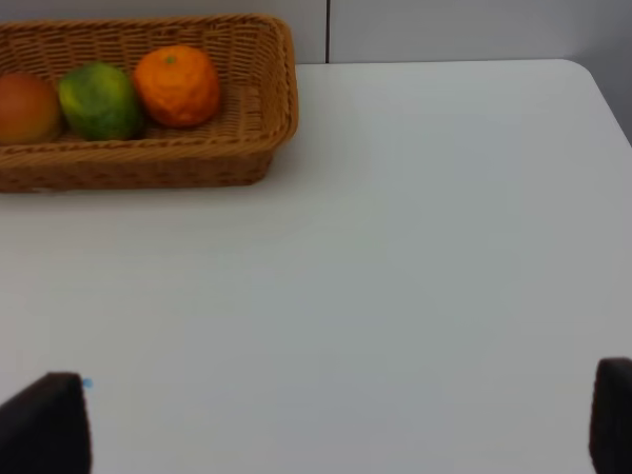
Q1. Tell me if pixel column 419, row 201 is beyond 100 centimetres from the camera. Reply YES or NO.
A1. NO.

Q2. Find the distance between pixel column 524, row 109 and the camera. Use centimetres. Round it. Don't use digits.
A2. Sixty-one centimetres.

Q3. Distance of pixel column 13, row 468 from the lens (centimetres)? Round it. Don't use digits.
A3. Ten centimetres.

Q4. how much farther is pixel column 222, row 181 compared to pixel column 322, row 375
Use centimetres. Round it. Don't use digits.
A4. Eleven centimetres.

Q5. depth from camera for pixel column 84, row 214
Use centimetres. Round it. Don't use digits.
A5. Fifty-one centimetres.

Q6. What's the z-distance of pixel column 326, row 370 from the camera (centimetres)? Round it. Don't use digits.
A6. Forty-two centimetres.

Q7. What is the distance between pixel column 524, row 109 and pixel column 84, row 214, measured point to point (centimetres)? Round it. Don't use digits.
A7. Forty centimetres.

